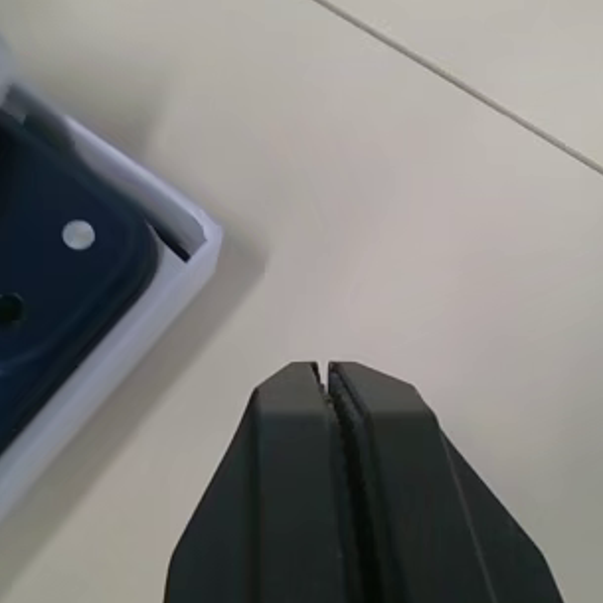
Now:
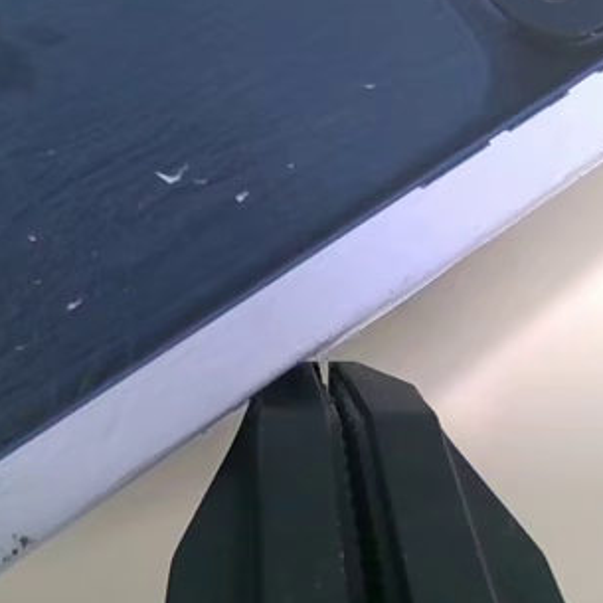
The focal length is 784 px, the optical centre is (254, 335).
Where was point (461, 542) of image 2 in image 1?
on the gripper
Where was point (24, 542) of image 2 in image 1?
out of view
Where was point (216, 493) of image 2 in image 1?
on the gripper
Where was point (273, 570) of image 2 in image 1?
on the gripper
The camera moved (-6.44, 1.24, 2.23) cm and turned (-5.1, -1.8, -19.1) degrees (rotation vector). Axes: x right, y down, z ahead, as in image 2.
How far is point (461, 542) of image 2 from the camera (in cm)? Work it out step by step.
In image 1: it moves with the camera, so can't triangulate
Estimated depth ~ 6.5 cm
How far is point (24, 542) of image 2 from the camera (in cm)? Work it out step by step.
In image 1: out of view, so can't triangulate
Estimated depth ~ 7.5 cm
